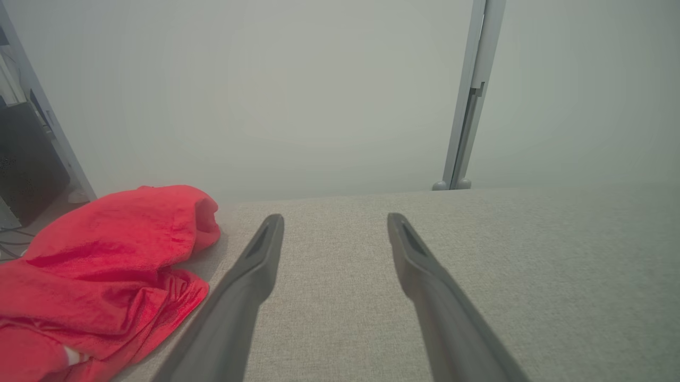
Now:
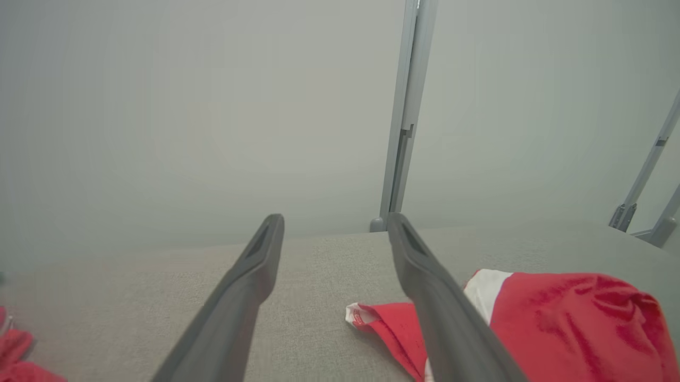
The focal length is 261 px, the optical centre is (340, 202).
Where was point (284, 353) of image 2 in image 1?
[374, 273]
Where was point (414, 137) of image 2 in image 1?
[484, 95]
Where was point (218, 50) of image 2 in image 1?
[293, 18]
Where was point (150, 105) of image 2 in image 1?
[236, 76]
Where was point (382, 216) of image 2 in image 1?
[445, 178]
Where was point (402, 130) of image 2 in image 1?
[472, 89]
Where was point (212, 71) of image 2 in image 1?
[288, 39]
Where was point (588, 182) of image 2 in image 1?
out of view
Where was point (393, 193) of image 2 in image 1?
[458, 156]
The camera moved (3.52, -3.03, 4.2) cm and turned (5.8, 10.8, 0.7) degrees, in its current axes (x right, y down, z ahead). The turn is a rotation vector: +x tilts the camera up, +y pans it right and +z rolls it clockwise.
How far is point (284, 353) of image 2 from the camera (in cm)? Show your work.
Match in image 1: (374, 273)
Lens distortion: small
Without the rotation = (374, 273) rotated by (-5.8, -10.8, -0.7) degrees = (326, 302)
Parallax in y = 302 − 353 = -51 px
Pixels from centre = 302 − 202 = 100 px
Depth = (focal length × move down − pixels from centre × move ahead) ÷ parallax = (261 × (-3.03) − 100 × 4.2) ÷ (-51) = (-790.83 − 420) ÷ (-51) = -1210.83 ÷ (-51) = 23.7 cm
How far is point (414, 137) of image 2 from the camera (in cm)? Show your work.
Match in image 1: (484, 95)
Lens distortion: small
Without the rotation = (484, 95) rotated by (-5.8, -10.8, -0.7) degrees = (421, 130)
Parallax in x = 421 − 414 = 7 px, too small to triangulate
Depth ≈ 69.5 cm
